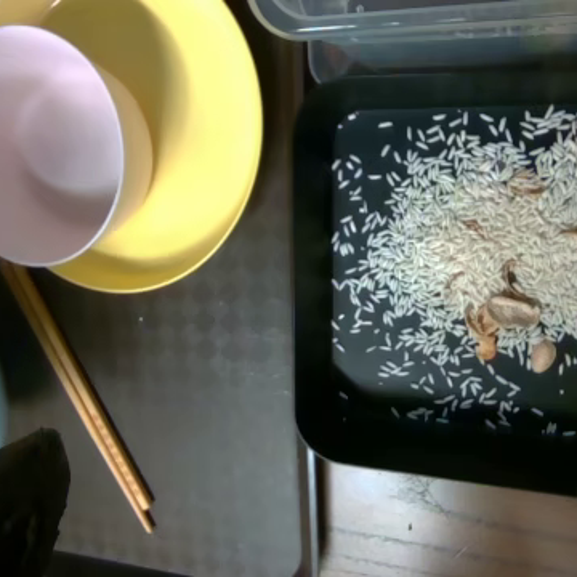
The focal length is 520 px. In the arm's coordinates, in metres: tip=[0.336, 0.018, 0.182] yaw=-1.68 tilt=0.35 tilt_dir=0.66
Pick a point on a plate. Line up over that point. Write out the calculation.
Plate: at (188, 77)
Going straight down, the gripper lands at: (407, 291)
Error right in the picture ≈ -0.122 m
Error up in the picture ≈ 0.112 m
Picture right, in the arm's axes = (cos(yaw), sin(yaw)) = (cos(-1.68), sin(-1.68)) = (-0.109, -0.994)
Picture up, in the arm's axes = (-sin(yaw), cos(yaw)) = (0.994, -0.109)
Move = error right × picture right + error up × picture up = -0.122 × (-0.109, -0.994) + 0.112 × (0.994, -0.109) = (0.125, 0.109) m
New position = tip + move = (0.336, 0.018) + (0.125, 0.109) = (0.461, 0.127) m
Distance to move = √(0.125² + 0.109²) = 0.166 m
Already lined up (within 0.02 m)? 0.166 ≥ 0.02, so no
